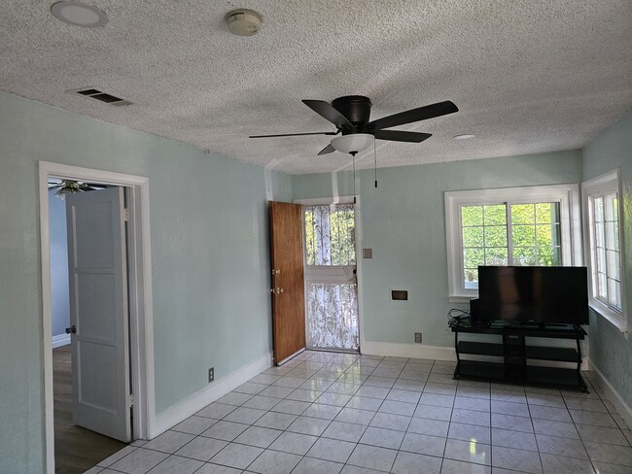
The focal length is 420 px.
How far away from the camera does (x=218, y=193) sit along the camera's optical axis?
4.25m

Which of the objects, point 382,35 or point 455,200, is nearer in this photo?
point 382,35

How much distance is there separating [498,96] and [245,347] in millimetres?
3468

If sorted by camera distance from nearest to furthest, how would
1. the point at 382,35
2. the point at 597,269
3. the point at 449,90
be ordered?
1. the point at 382,35
2. the point at 449,90
3. the point at 597,269

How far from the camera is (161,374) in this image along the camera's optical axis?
3480 millimetres

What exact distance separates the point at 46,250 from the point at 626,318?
164 inches

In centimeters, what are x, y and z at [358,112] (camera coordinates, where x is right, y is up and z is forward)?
(26, 78, 264)

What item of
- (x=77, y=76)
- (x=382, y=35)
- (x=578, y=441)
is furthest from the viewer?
(x=578, y=441)

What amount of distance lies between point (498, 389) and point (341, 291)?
2.22 metres

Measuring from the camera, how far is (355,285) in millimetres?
5586

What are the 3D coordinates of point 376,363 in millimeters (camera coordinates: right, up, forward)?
(730, -1524, 5078)

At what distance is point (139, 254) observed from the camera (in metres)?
3.31

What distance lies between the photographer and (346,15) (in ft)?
5.41

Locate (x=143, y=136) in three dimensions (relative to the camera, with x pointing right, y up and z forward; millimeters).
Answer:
(-1366, 796, 3346)

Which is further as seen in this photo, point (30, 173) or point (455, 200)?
point (455, 200)

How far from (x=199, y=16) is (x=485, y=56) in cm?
137

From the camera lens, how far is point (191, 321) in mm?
3830

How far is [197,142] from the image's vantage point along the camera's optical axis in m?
3.74

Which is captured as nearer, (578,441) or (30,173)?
(30,173)

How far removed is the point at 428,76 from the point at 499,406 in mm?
2973

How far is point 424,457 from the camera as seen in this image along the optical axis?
2924mm

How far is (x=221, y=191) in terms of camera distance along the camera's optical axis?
14.1 feet

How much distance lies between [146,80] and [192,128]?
1.03 metres
